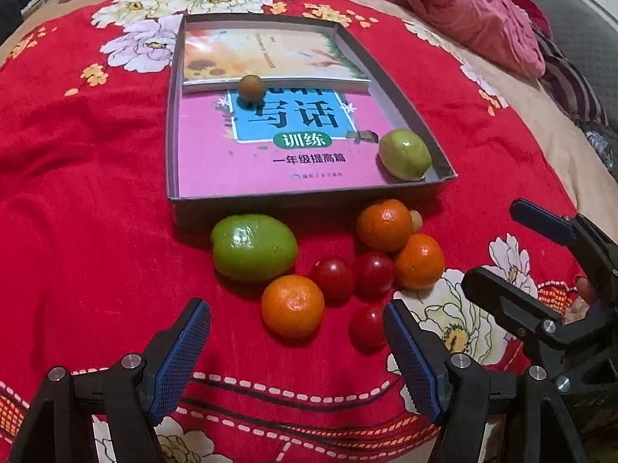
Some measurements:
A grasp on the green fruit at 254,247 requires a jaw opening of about 2 inches.
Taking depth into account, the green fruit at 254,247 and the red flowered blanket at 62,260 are 5 inches apart.
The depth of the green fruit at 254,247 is 6 inches.
